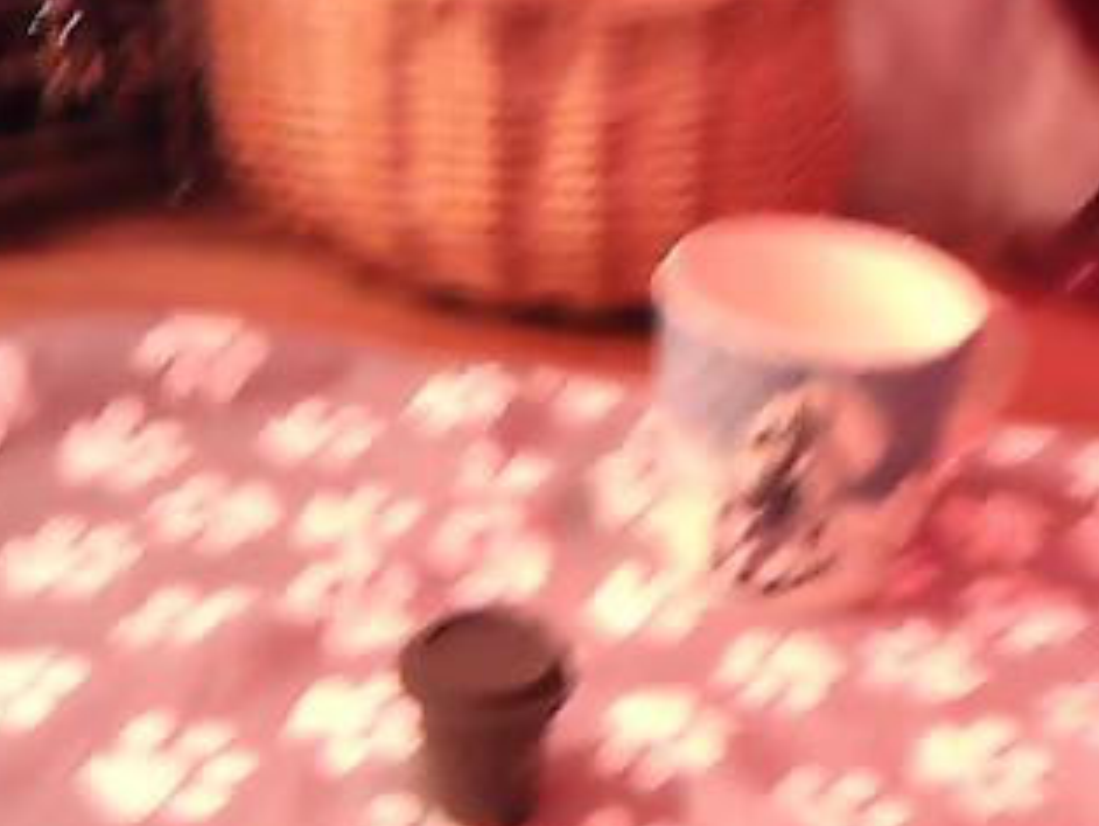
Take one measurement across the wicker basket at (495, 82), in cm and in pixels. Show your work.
Real span: about 21.1 cm
Edge pixels: (211, 49), (841, 49)
Span in the image = 841 - 211 = 630 px
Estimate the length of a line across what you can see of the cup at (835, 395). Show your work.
Real span: about 10.8 cm
Edge pixels: (825, 608), (844, 223)
Span in the image = sqrt((844 - 825)^2 + (608 - 223)^2) = 385 px
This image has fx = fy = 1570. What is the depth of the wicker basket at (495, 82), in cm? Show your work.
Depth = focal length * real span / span in the image = 1570 * 21.1 / 630 = 52.6 cm
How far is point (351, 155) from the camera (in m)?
0.512
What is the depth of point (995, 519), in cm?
47.8
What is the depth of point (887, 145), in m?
0.685
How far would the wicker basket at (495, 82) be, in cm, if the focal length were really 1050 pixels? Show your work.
Depth = focal length * real span / span in the image = 1050 * 21.1 / 630 = 35.2 cm
